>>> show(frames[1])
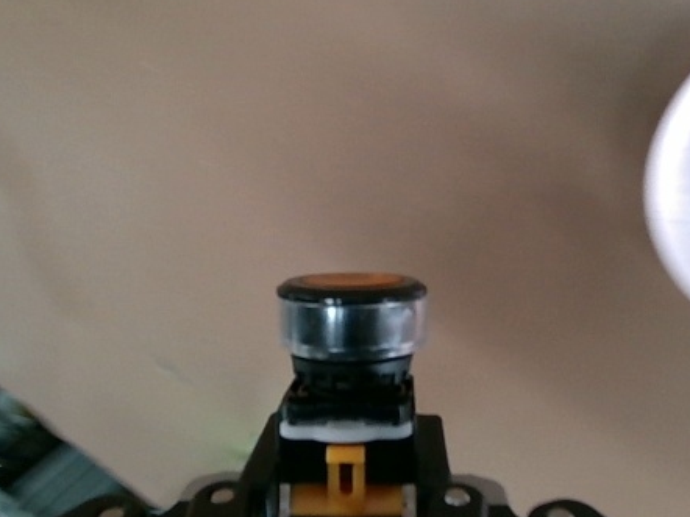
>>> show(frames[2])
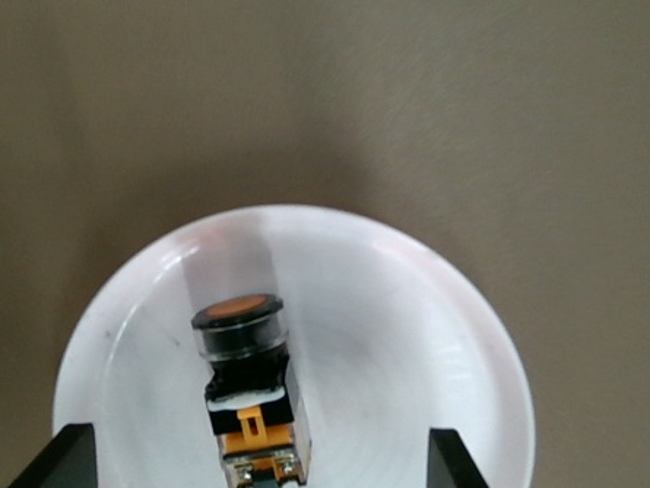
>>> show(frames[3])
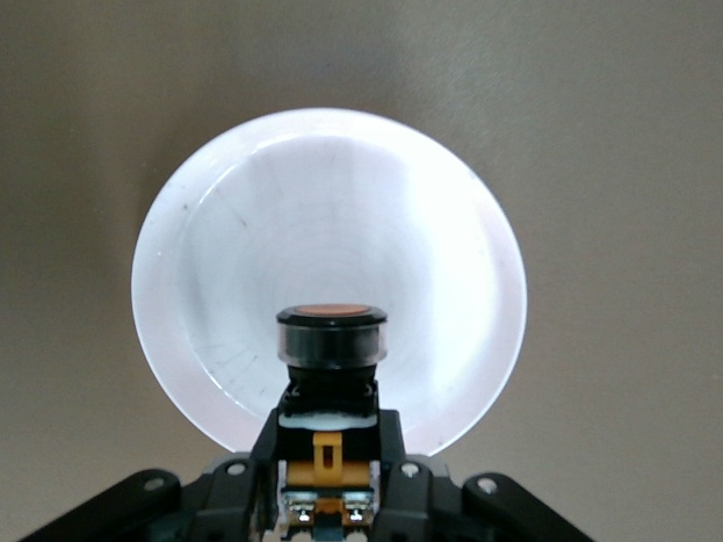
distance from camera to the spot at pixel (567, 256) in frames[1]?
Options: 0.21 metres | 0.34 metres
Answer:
0.34 metres
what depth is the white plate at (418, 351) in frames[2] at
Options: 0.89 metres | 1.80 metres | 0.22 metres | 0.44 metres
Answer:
0.22 metres
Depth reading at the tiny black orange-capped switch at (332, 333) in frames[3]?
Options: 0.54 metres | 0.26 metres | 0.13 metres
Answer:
0.13 metres
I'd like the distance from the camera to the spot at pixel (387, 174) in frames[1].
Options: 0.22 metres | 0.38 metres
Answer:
0.38 metres
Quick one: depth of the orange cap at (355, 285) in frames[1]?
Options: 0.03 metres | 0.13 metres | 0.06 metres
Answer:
0.13 metres
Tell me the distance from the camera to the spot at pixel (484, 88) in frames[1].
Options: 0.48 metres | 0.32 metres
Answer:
0.32 metres
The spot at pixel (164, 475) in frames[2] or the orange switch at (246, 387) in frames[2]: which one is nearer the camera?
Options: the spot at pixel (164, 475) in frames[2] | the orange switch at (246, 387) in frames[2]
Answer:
the orange switch at (246, 387) in frames[2]
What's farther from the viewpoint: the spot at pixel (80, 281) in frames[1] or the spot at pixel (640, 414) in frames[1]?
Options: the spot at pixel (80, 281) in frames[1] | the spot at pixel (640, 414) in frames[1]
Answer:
the spot at pixel (80, 281) in frames[1]
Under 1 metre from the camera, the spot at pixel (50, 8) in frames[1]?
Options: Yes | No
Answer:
Yes
